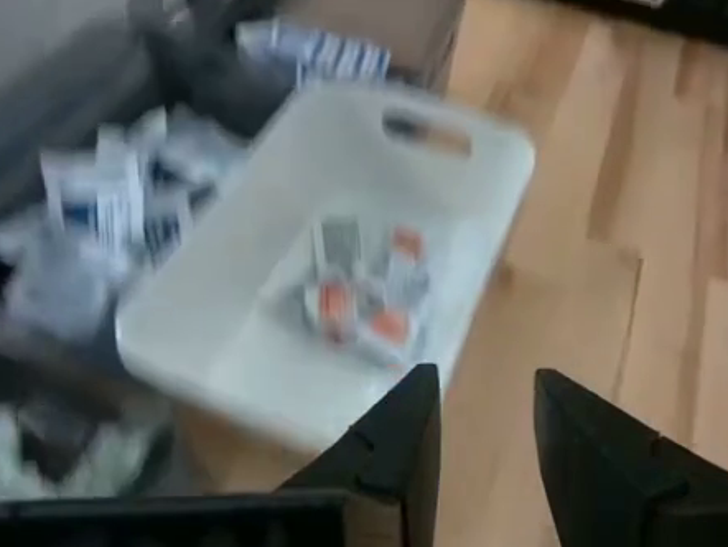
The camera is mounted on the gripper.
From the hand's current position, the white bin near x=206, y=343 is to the left.
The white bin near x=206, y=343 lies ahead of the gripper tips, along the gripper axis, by 6 inches.
